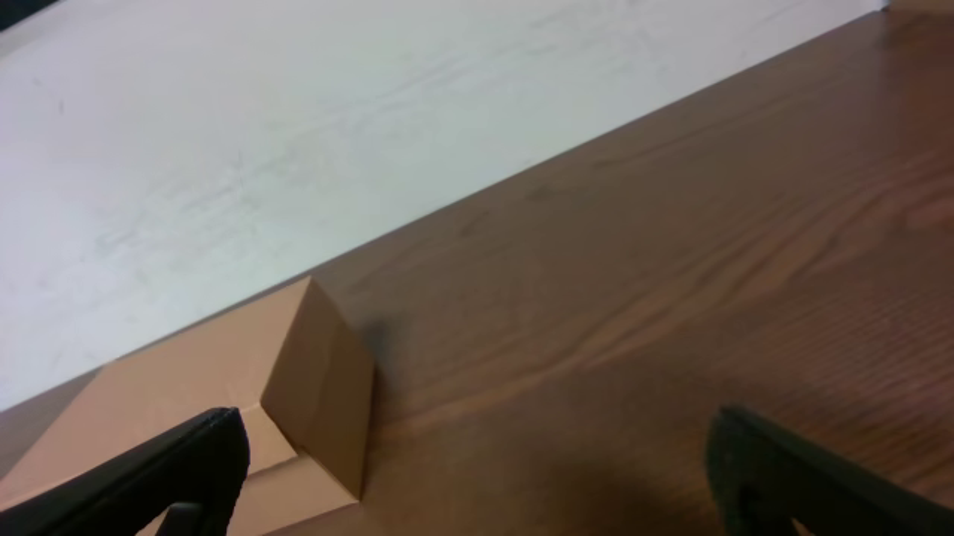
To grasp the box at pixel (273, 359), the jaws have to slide left.
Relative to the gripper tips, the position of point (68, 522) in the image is lower.
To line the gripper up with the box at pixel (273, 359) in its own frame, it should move 119 millimetres left and 98 millimetres down.
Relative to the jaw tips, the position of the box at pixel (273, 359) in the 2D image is higher.
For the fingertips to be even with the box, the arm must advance 164 millimetres.
